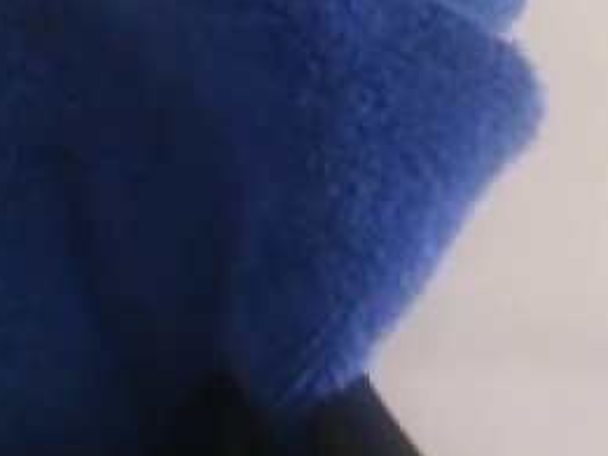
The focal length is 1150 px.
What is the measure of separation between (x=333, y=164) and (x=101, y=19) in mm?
25

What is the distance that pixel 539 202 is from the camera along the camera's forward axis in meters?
0.19

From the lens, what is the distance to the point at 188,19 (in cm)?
10.4

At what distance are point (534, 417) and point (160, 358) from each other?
0.300 feet

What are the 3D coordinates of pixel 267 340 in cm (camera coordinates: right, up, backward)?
(-0.3, -1.0, -10.5)

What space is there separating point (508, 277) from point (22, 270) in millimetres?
99

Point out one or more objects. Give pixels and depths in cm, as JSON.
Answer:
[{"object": "cloth", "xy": [125, 164], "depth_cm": 10.7}]

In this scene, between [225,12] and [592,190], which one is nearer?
[225,12]

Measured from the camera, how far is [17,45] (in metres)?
0.11

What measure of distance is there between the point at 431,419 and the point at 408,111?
82mm

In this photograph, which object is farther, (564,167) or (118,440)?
(564,167)

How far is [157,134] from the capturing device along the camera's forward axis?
107mm

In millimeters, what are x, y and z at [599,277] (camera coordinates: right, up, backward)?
(49, -8, -192)

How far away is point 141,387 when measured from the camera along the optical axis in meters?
0.11

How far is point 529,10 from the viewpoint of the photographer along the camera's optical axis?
194 millimetres

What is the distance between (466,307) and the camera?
18.1 centimetres

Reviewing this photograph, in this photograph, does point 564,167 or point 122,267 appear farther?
point 564,167

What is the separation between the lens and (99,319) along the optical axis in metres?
0.11
